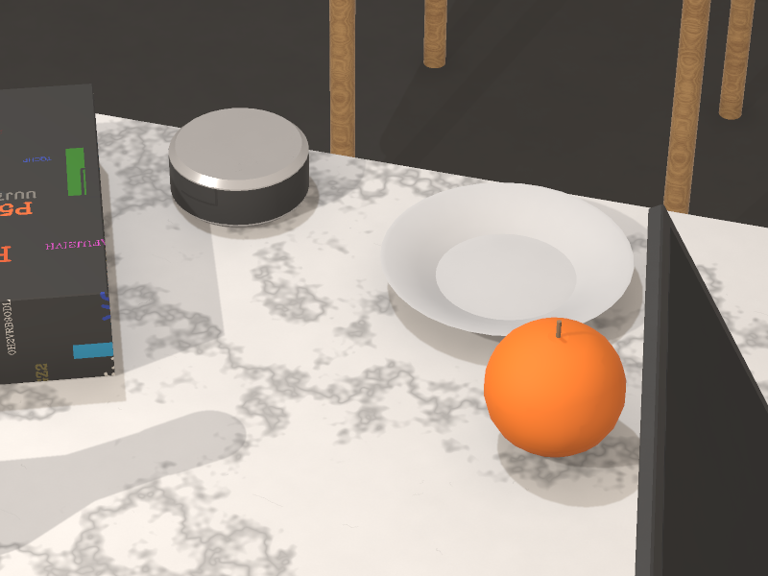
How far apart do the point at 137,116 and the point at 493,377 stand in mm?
1761

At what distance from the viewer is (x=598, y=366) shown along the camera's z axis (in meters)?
1.262

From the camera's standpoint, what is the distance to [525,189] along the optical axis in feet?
4.796

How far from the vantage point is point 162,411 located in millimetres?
1326

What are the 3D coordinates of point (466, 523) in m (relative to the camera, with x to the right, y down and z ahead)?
(0.043, 0.122, 1.258)

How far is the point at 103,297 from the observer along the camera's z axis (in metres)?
1.314

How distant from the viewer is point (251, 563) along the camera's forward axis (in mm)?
1234

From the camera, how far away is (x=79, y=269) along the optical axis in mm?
1328

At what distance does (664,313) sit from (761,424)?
0.131 meters

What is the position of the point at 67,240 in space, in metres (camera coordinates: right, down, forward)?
(-0.176, -0.026, 1.349)

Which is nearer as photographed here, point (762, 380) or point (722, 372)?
point (722, 372)

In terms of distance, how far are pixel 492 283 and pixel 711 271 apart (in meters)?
0.132

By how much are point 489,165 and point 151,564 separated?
1.711 m

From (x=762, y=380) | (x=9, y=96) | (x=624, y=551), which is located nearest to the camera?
(x=624, y=551)

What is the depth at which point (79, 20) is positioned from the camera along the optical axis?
315.2cm

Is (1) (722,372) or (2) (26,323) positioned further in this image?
(2) (26,323)

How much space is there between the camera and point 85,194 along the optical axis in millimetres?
1383

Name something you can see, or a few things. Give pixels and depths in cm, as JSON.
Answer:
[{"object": "plate", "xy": [506, 257], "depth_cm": 143.1}]
